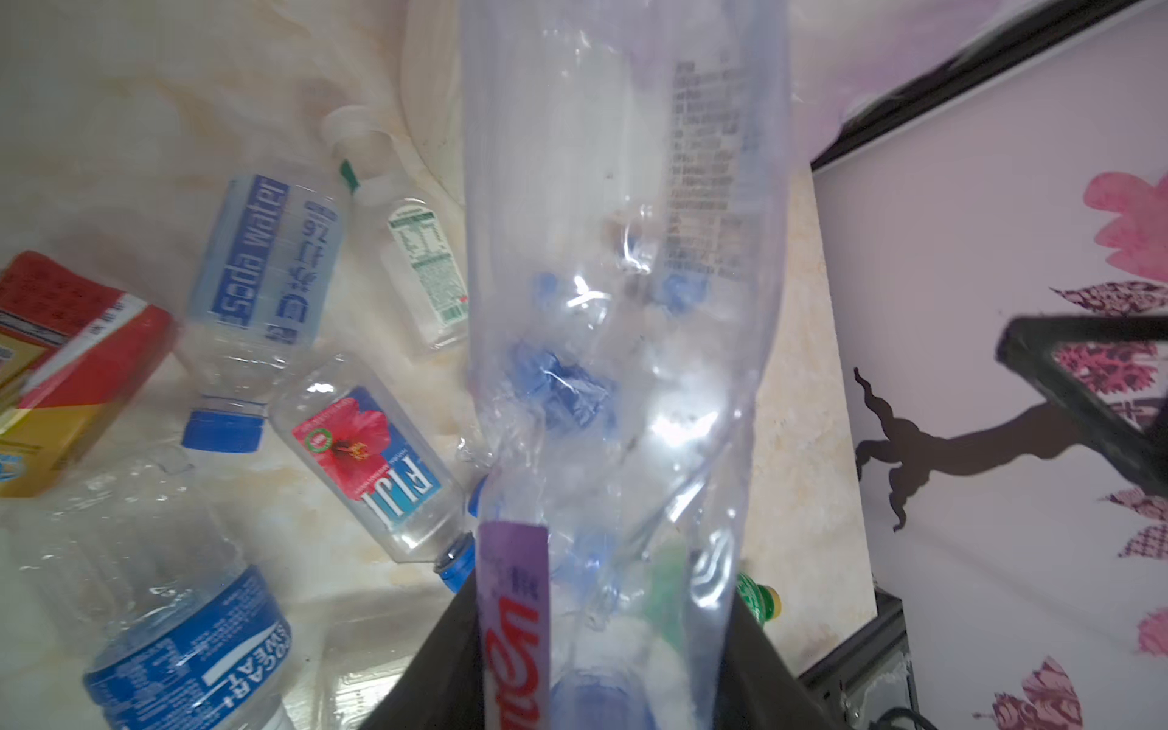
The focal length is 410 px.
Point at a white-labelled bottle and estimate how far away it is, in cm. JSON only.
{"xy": [399, 229], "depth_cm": 25.9}
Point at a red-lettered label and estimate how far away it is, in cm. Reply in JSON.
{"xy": [513, 545], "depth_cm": 5.0}
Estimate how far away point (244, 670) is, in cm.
19.2
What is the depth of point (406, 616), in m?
0.281
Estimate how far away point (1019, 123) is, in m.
0.549
